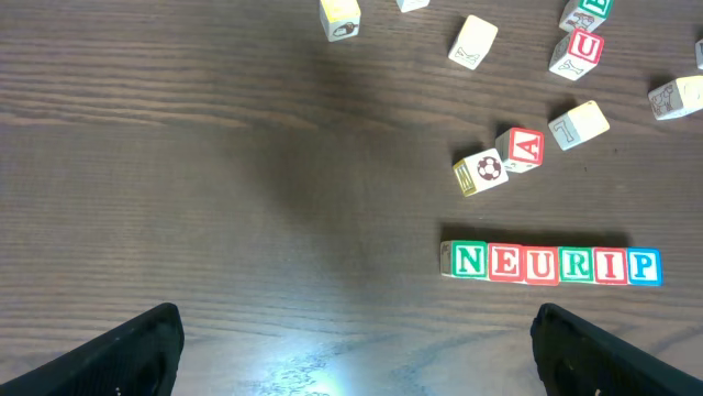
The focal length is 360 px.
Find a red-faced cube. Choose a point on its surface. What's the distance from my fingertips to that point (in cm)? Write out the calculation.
Where the fingertips would meet: at (350, 325), depth ≈ 9.5 cm
Red-faced cube: at (521, 142), depth ≈ 30.5 cm
Ahead = object depth - fingertip depth = 30.5 - 9.5 = 21.0 cm
Right of the fingertips ≈ 14.4 cm
Down from the fingertips ≈ -8.2 cm
Total distance = √(ahead² + right² + down²) = √(21.0² + 14.4² + (-8.2)²) = 26.8 cm
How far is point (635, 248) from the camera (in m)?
0.296
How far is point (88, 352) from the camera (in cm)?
6.9
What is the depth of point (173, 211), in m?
0.304
